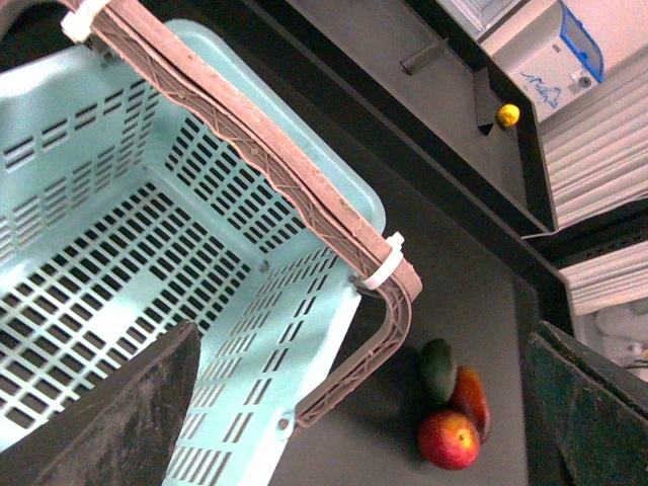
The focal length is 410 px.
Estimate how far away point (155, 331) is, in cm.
42.6
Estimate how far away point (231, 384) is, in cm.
36.5
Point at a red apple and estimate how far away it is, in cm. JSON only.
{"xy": [449, 437], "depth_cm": 54.4}
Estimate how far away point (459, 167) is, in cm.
91.2
